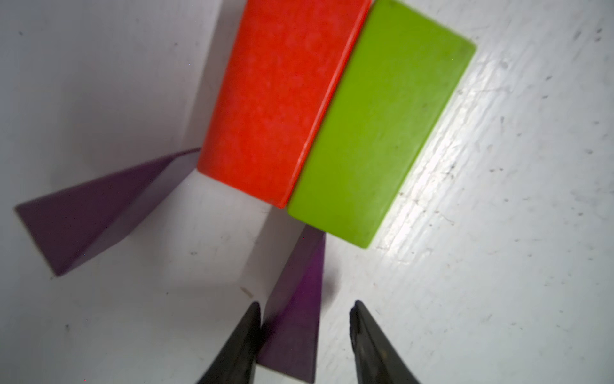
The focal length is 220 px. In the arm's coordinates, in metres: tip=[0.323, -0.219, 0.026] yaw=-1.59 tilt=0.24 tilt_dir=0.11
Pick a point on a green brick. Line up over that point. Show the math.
Green brick: pixel (410, 59)
Spot straight below the gripper: (306, 288)
Error right in the picture ≈ 0.028 m
Error up in the picture ≈ 0.089 m
Picture right, in the arm's axes = (cos(yaw), sin(yaw)) = (cos(-1.59), sin(-1.59)) = (-0.019, -1.000)
Picture up, in the arm's axes = (-sin(yaw), cos(yaw)) = (1.000, -0.019)
Move = error right × picture right + error up × picture up = 0.028 × (-0.019, -1.000) + 0.089 × (1.000, -0.019) = (0.088, -0.030) m
Target = tip + move = (0.323, -0.219) + (0.088, -0.030) = (0.411, -0.249) m
Distance to move = √(0.088² + (-0.030)²) = 0.093 m
Lined up before moving (within 0.02 m)? 0.093 ≥ 0.02, so no
